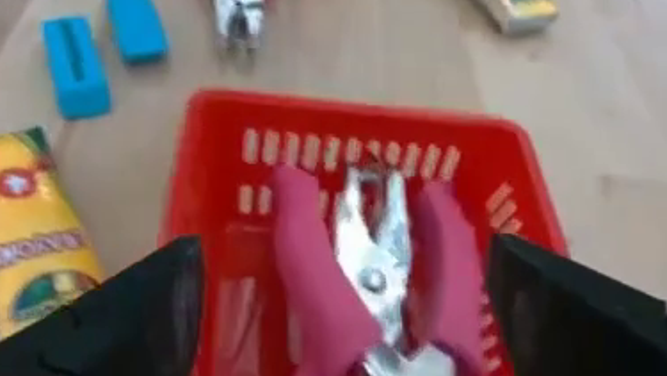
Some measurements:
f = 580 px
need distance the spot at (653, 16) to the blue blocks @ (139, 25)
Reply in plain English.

As the crow flies, the spot at (653, 16) to the blue blocks @ (139, 25) is 313 millimetres.

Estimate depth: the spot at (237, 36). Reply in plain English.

By my estimate, the spot at (237, 36) is 281 millimetres from the camera.

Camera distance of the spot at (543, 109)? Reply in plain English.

In this image, the depth of the spot at (543, 109) is roughly 296 millimetres.

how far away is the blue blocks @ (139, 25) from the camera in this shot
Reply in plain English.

Looking through the camera, the blue blocks @ (139, 25) are about 268 millimetres away.

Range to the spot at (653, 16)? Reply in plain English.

In camera coordinates, the spot at (653, 16) has a depth of 371 millimetres.

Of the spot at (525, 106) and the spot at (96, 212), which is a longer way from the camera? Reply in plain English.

In terms of distance to the camera, between the spot at (525, 106) and the spot at (96, 212) the larger belongs to the spot at (525, 106).

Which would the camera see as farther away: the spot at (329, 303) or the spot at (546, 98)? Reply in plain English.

Of the spot at (329, 303) and the spot at (546, 98), the one with the larger depth is the spot at (546, 98).

